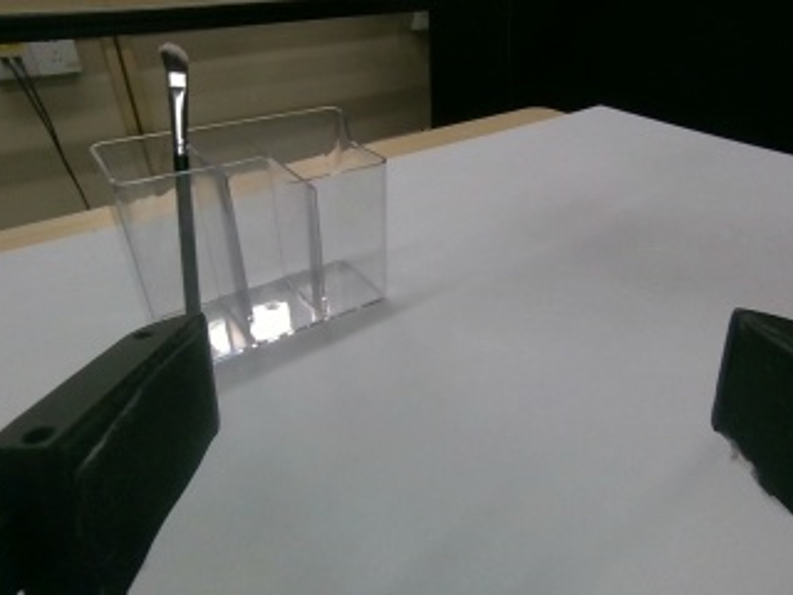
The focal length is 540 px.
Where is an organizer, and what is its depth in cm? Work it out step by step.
Pixel: (286, 179)
Opposite edges: (134, 261), (385, 169)
Apparent size = √((385 - 134)² + (261 - 169)²) = 267 px
Physical size ≈ 12.6 cm
Distance from the camera = focal length × physical size / apparent size = 540 × 12.6 / 267 = 25.5 cm
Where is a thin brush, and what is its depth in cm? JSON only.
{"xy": [177, 58], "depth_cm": 25.8}
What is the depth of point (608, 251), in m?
0.38
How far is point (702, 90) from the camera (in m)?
1.08
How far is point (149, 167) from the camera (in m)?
0.26
